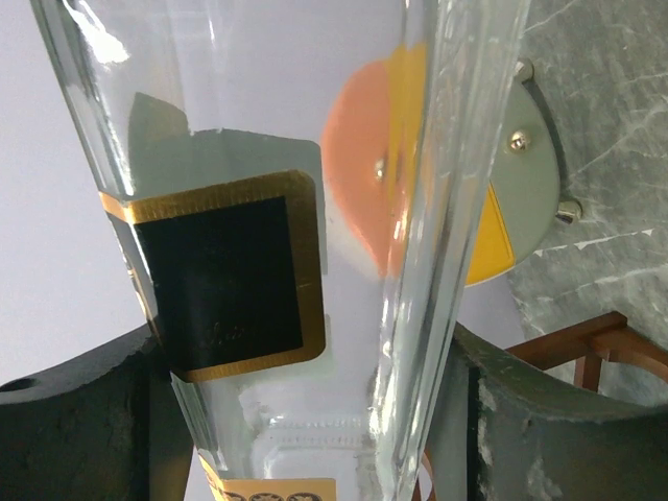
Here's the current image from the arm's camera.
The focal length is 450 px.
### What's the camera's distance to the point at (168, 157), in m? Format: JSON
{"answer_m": 0.065}

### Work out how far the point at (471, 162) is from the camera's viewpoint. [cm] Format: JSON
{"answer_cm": 6.9}

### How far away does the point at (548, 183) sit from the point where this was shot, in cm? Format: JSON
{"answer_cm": 42.7}

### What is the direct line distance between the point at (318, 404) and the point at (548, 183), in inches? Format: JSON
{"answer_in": 15.8}

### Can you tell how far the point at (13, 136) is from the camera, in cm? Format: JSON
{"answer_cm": 56.8}

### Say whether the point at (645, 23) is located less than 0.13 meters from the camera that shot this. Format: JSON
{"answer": false}

